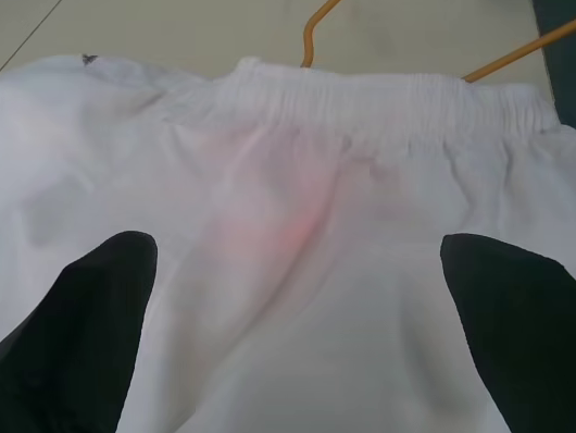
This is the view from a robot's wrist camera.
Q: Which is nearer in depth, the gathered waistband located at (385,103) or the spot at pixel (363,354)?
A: spot at pixel (363,354)
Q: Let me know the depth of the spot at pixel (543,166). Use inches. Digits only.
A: 7.1
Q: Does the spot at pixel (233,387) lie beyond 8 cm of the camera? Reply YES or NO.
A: YES.
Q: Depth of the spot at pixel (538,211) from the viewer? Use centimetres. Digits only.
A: 16.7
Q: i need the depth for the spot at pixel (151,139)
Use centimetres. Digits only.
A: 19.9
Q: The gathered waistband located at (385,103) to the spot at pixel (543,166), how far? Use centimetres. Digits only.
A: 7.4
